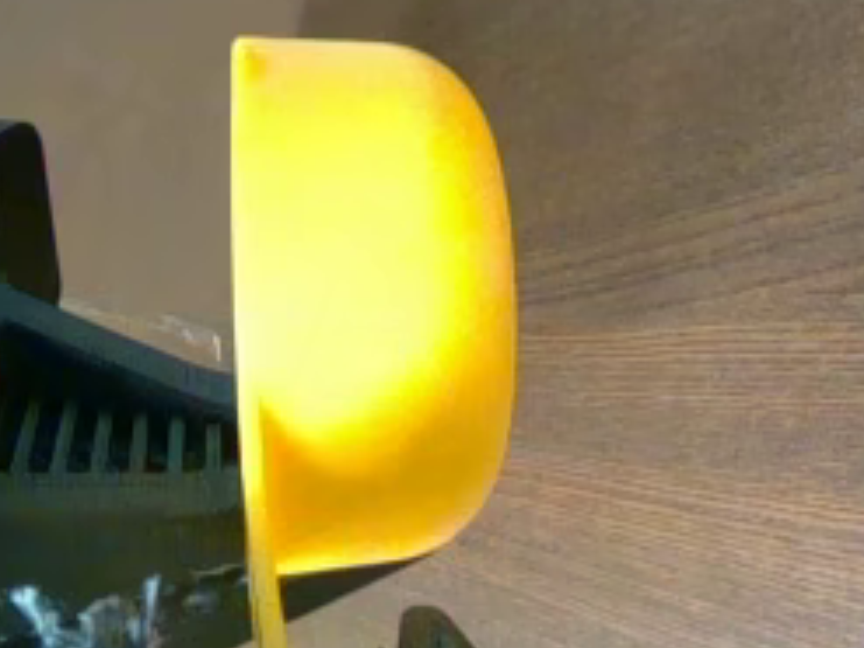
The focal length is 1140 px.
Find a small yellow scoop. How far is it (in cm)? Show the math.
Position in the image: (369, 183)
Edge pixels: (243, 455), (501, 455)
Size in pixels = 501 - 243 = 258 px
Physical size ~ 2.6 cm
Distance from the camera = focal length * physical size / size in pixels = 1140 * 2.6 / 258 = 11.5 cm
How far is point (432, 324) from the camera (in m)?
0.110
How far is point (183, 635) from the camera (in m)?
0.135
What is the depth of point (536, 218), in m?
0.467
